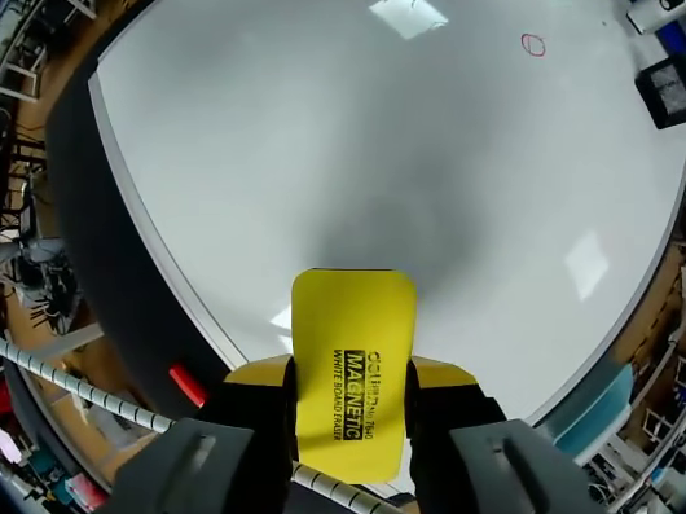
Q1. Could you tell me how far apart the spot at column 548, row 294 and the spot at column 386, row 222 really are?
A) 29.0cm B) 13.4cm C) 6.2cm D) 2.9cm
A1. B) 13.4cm

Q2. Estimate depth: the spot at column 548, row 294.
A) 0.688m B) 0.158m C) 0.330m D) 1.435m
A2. B) 0.158m

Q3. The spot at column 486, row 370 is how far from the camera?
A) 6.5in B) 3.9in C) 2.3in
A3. A) 6.5in

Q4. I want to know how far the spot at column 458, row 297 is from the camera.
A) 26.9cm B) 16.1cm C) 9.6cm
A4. B) 16.1cm

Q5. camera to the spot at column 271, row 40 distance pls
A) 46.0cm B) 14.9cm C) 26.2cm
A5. B) 14.9cm

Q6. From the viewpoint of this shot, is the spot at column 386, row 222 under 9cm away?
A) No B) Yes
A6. A) No

